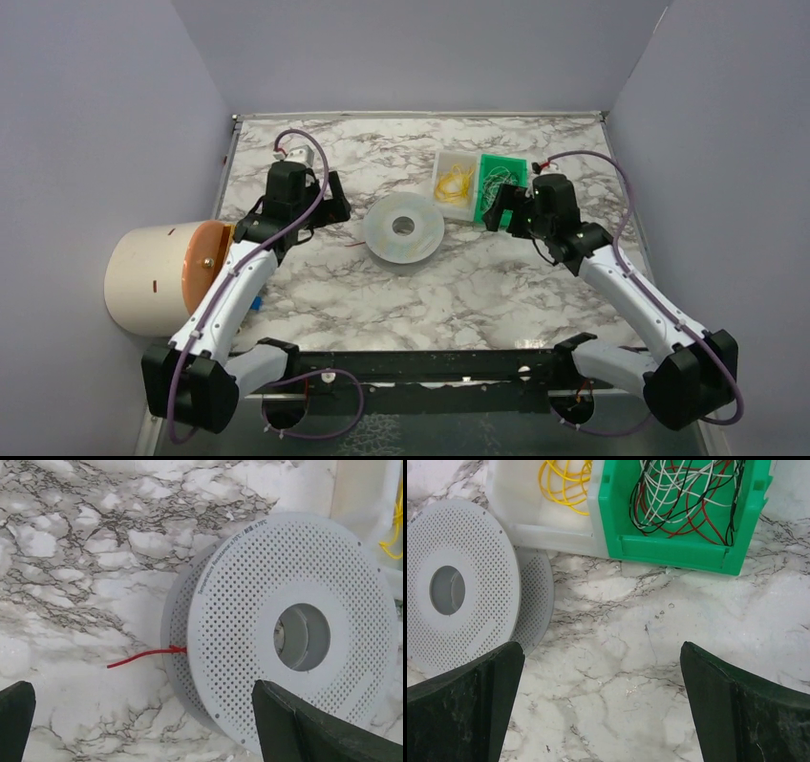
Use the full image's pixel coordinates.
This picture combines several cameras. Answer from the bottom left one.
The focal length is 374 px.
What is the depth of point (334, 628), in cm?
30.5
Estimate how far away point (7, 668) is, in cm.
29.3
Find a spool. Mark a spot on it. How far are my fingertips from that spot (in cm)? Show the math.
Where the fingertips would meet: at (145, 689), depth ≈ 14.9 cm
Spool: at (234, 603), depth ≈ 27.7 cm
Ahead = object depth − fingertip depth = 27.7 − 14.9 = 12.8 cm
Right of the fingertips ≈ 5.9 cm
Down from the fingertips ≈ -4.8 cm
Straight-line distance = √(ahead² + right² + down²) = √(12.8² + 5.9² + (-4.8)²) = 14.9 cm
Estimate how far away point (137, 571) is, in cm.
32.3
